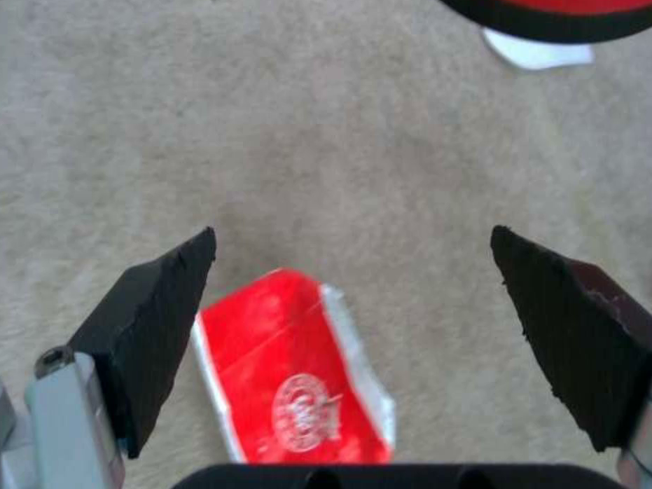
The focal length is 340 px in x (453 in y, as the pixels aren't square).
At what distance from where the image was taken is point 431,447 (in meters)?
0.272

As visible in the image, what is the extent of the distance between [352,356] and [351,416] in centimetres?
2.8

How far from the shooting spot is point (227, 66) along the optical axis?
34.6 cm

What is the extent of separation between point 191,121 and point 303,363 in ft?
0.654

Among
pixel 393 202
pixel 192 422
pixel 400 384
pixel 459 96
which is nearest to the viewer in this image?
pixel 192 422

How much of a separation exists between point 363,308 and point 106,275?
200 millimetres

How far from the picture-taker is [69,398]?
2.59 inches

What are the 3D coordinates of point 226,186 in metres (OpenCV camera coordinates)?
(-0.087, -0.038, 0.299)

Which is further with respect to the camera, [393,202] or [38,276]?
[393,202]

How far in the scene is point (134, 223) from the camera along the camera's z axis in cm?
26.4

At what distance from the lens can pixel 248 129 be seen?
32.7 cm

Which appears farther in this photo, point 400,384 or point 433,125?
point 433,125

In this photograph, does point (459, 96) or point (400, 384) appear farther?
point (459, 96)

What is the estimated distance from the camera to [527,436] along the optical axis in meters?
0.301

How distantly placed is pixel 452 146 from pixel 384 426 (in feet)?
0.929

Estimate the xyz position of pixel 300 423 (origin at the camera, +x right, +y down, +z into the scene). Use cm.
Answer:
(-1.6, 8.4, 21.5)

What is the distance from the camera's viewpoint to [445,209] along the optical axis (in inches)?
14.42

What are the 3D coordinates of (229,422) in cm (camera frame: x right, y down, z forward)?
(-5.9, 8.2, 21.0)

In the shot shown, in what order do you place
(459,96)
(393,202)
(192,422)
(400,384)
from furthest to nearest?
(459,96) > (393,202) > (400,384) > (192,422)

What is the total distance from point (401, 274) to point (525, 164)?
0.241 metres

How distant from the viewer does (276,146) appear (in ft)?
1.081

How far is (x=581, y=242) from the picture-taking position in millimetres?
416

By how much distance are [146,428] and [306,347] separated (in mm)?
149
